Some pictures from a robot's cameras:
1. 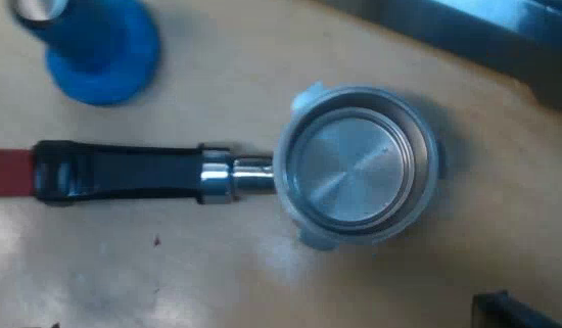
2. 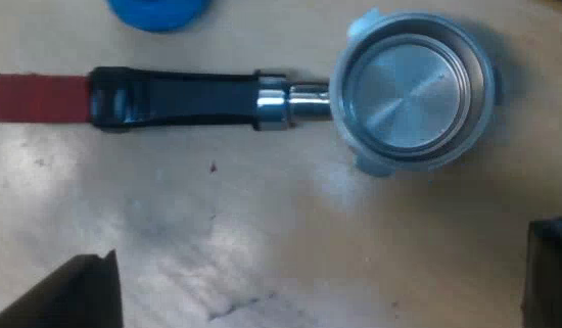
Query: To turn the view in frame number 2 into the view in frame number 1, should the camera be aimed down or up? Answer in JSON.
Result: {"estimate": "up"}
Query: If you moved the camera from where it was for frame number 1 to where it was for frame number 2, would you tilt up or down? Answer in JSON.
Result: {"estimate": "down"}
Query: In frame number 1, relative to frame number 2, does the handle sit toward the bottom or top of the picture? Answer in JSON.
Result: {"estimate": "bottom"}
